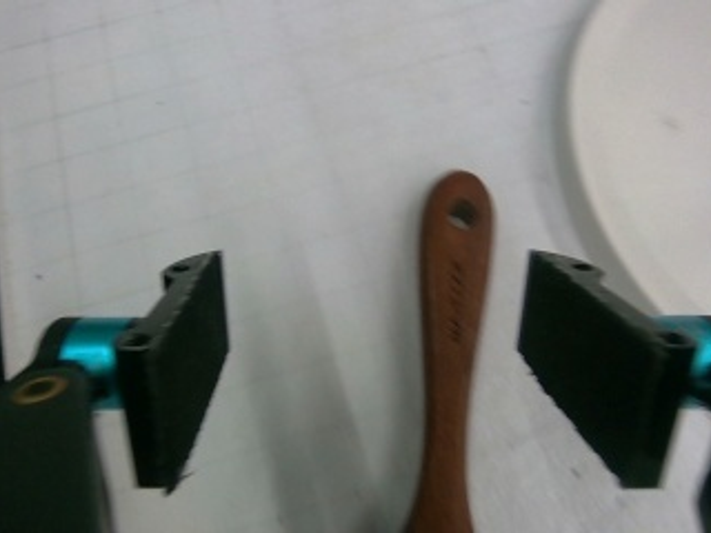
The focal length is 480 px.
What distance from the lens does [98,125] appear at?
0.174 m

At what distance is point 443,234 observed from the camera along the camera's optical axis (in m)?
0.151

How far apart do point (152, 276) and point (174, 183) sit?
3.5cm

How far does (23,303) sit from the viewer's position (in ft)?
0.499

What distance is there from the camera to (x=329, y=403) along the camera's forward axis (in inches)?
5.73

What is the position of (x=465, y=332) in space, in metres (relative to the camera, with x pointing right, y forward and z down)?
(0.032, 0.142, 0.019)

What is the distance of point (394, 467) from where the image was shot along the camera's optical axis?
0.461ft

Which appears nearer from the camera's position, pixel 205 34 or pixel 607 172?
pixel 607 172

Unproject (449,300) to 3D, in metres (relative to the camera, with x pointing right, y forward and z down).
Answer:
(0.027, 0.144, 0.010)

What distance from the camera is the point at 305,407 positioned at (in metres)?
0.145

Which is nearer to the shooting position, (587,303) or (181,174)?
(587,303)

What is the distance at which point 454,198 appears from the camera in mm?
156

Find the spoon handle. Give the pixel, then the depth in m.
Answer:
(454, 323), 0.143 m

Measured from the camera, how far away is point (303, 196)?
167 mm

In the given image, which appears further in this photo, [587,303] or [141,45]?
[141,45]

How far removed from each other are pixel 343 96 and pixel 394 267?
0.228 ft

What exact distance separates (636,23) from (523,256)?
0.311 feet

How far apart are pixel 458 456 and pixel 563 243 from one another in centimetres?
7.8
